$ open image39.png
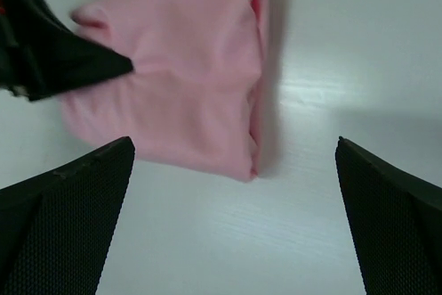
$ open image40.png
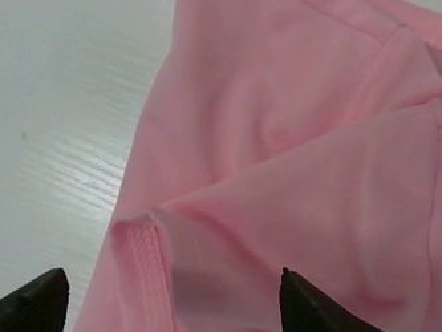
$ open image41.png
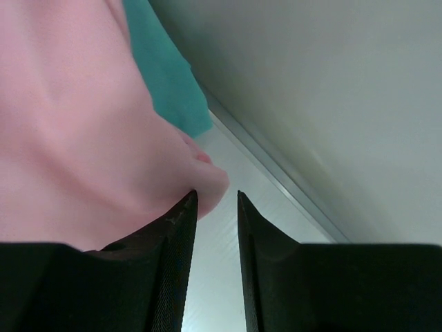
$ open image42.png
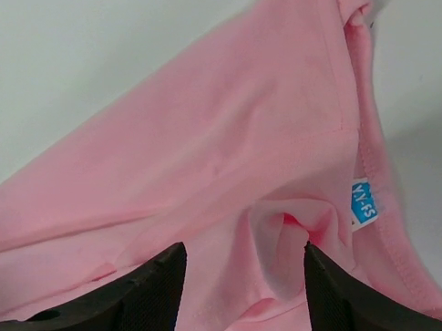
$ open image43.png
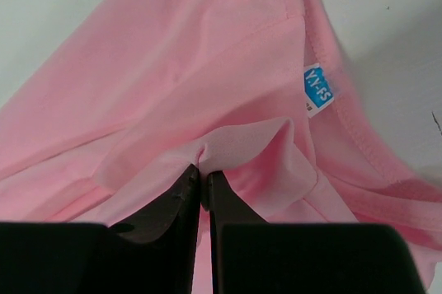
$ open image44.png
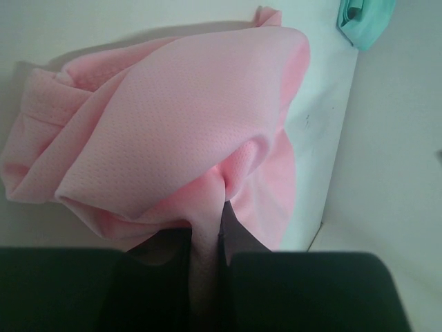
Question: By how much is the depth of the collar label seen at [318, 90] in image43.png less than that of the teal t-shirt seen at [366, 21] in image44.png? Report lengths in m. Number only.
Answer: 0.219

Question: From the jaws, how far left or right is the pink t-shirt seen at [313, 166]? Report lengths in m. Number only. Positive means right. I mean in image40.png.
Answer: +0.049

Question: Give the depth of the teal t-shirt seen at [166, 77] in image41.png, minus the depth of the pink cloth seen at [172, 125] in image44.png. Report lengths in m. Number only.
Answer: 0.059

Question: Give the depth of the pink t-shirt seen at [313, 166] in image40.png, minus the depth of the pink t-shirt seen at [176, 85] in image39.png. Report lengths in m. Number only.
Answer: -0.136

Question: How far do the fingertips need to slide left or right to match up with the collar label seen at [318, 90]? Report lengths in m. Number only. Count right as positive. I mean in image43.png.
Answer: +0.061

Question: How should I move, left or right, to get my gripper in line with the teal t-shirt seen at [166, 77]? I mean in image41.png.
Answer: left

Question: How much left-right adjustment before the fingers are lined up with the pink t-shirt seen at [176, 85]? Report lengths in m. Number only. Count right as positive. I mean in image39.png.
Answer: -0.060

